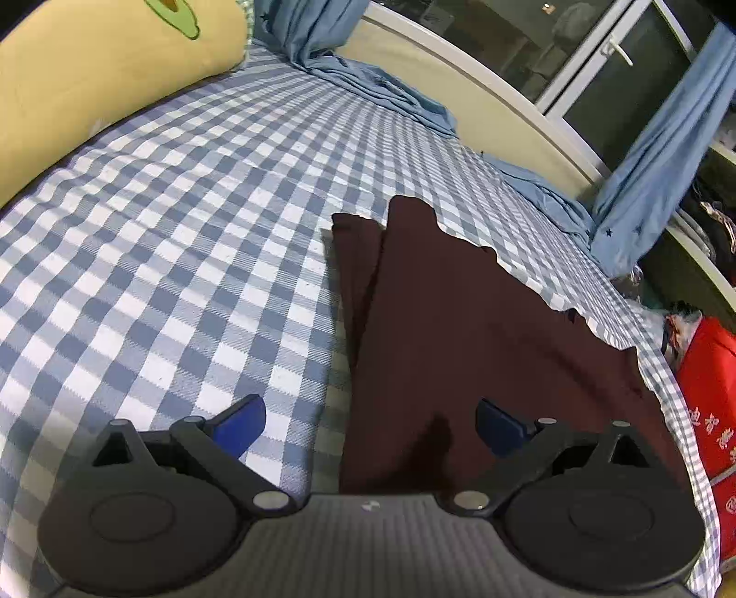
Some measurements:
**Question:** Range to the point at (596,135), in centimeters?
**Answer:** 105.4 cm

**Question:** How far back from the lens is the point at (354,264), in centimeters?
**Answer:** 21.3 cm

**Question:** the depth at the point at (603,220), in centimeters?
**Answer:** 100.1 cm

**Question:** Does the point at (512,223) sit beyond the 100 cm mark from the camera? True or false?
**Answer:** false

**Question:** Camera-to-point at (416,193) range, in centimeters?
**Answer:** 42.4 cm

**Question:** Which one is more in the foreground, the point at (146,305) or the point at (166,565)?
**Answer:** the point at (166,565)

